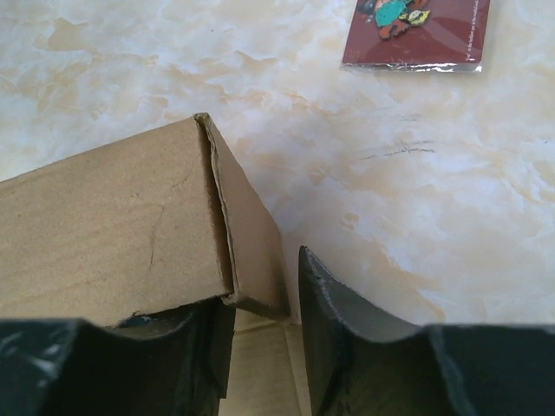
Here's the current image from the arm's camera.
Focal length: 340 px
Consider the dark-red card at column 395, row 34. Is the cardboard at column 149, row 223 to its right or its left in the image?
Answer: left
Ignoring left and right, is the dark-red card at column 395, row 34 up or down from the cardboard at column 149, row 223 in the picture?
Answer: up
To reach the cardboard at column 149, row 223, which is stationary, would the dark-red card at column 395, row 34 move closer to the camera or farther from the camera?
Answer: closer
